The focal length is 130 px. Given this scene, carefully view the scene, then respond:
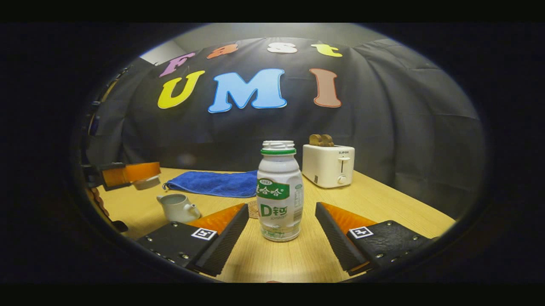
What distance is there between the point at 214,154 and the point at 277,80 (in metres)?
0.491

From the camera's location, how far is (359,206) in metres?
0.254

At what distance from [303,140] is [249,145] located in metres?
0.240

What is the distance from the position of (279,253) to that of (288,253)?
15 millimetres

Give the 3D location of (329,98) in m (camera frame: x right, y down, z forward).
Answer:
(0.267, -0.344, 0.481)

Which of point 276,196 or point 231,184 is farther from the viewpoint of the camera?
point 231,184

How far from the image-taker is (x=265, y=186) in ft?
0.502

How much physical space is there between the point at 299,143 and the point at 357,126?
12.88 inches

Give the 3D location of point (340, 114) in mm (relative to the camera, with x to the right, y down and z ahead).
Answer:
(323, -266, 502)

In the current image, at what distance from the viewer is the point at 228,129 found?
1.744ft

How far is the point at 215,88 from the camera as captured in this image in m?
0.459

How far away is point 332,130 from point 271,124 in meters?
0.281

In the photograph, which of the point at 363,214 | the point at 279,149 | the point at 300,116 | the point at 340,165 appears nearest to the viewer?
the point at 279,149

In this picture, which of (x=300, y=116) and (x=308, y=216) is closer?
(x=308, y=216)

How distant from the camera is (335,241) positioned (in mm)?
75

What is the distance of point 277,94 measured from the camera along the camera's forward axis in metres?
0.482

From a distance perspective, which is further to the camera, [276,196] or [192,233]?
[276,196]

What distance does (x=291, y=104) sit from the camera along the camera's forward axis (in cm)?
49.9

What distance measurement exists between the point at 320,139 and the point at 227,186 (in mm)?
367

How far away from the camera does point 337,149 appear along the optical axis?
1.148 feet

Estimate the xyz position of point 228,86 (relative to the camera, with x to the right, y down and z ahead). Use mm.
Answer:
(-207, -408, 460)

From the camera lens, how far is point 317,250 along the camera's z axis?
0.144 metres

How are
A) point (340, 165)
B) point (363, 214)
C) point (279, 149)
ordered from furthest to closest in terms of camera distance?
1. point (340, 165)
2. point (363, 214)
3. point (279, 149)
